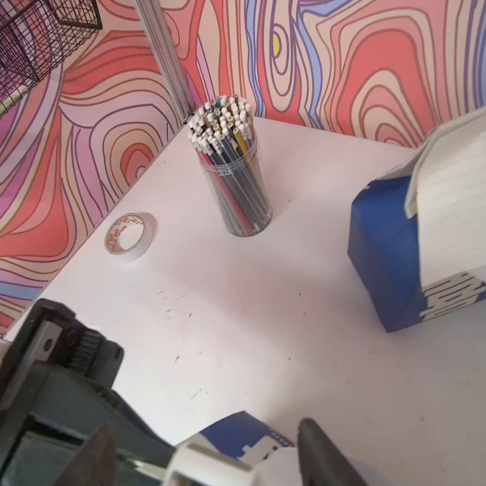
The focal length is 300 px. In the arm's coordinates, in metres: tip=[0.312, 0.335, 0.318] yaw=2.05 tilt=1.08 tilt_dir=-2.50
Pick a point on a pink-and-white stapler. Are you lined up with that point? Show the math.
Pink-and-white stapler: at (207, 484)
Spot straight below the gripper: (225, 442)
Offset right in the picture ≈ -0.005 m
Offset up in the picture ≈ -0.012 m
Picture right, in the arm's axes = (cos(yaw), sin(yaw)) = (cos(2.05), sin(2.05)) = (-0.461, 0.887)
Picture up, in the arm's axes = (-sin(yaw), cos(yaw)) = (-0.887, -0.461)
Move = offset right · picture right + offset up · picture up = -0.005 · (-0.461, 0.887) + (-0.012) · (-0.887, -0.461) = (0.013, 0.001) m
New position = tip + move = (0.312, 0.335) + (0.013, 0.001) = (0.325, 0.336) m
Length of the move = √(0.013² + 0.001²) = 0.013 m
Lined up (within 0.02 m)? 0.013 < 0.02, so yes
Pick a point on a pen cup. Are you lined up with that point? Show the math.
Pen cup: at (233, 183)
Spot straight below the gripper: (225, 442)
Offset right in the picture ≈ -0.021 m (measured parallel to the ground, though from here the point appears right of the landing spot)
Offset up in the picture ≈ 0.306 m
Picture right, in the arm's axes = (cos(yaw), sin(yaw)) = (cos(2.05), sin(2.05)) = (-0.461, 0.887)
Picture up, in the arm's axes = (-sin(yaw), cos(yaw)) = (-0.887, -0.461)
Move = offset right · picture right + offset up · picture up = -0.021 · (-0.461, 0.887) + 0.306 · (-0.887, -0.461) = (-0.262, -0.160) m
New position = tip + move = (0.312, 0.335) + (-0.262, -0.160) = (0.050, 0.175) m
Length of the move = √((-0.262)² + (-0.160)²) = 0.307 m
Lined up (within 0.02 m)? 0.307 ≥ 0.02, so no
